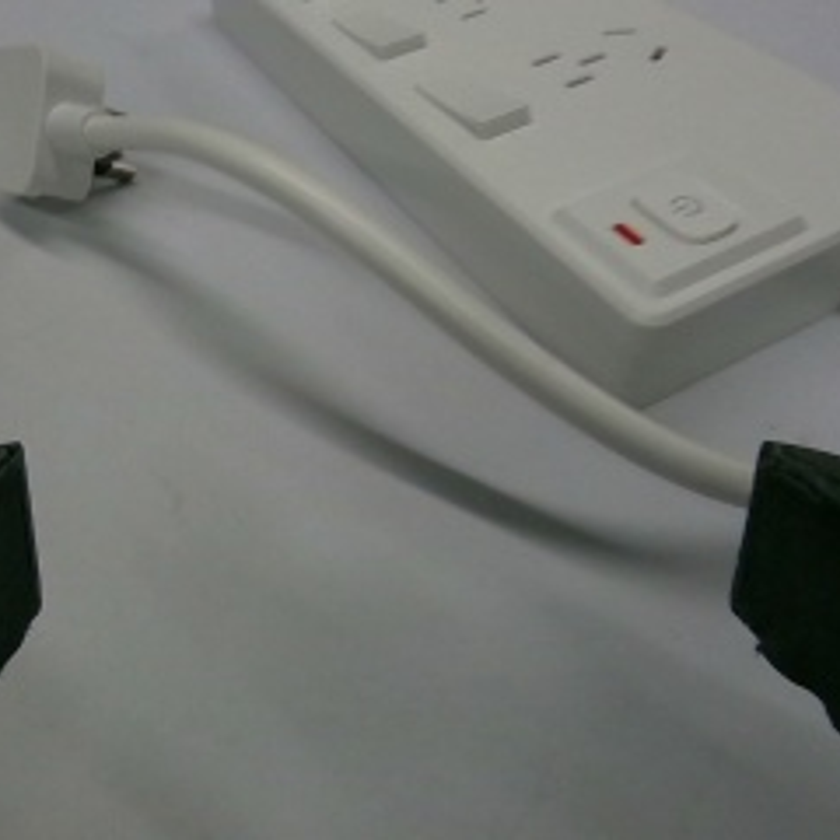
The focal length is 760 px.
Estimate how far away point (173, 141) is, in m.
0.152
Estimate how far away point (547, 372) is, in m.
0.111
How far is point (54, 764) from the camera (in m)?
0.116
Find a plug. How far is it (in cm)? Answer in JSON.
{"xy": [43, 162], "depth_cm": 18.2}
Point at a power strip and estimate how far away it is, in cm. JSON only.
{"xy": [656, 187], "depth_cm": 15.0}
